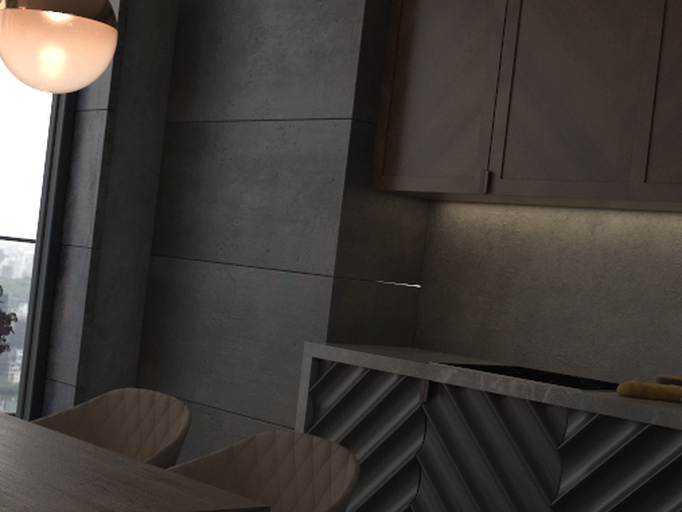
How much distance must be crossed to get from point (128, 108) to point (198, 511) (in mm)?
3317

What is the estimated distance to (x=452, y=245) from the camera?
15.5ft

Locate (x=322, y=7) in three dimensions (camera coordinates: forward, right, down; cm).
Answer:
(466, -7, -97)

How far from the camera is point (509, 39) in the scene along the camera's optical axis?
164 inches

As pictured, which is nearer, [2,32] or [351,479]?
[2,32]

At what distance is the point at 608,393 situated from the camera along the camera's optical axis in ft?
12.0

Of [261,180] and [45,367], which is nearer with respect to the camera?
[261,180]

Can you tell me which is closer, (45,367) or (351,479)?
(351,479)

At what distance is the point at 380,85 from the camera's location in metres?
4.58

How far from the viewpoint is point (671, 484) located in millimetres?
3338

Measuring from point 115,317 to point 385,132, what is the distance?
1.54 meters

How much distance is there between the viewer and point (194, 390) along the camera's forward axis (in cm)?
502

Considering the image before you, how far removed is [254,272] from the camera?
4.80 m

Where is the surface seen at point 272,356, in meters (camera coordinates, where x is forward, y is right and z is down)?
(4.68, -0.27, 0.40)

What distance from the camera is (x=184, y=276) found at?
5.13 metres

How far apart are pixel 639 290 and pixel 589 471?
84 cm

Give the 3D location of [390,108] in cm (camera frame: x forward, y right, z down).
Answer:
(454, 19, -56)

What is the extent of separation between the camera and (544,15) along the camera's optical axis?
13.4ft

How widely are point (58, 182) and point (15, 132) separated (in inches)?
11.3

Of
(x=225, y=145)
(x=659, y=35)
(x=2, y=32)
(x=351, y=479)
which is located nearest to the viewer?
(x=2, y=32)

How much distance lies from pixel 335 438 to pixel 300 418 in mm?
168

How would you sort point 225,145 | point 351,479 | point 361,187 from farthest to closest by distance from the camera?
point 225,145
point 361,187
point 351,479

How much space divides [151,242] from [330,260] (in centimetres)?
116
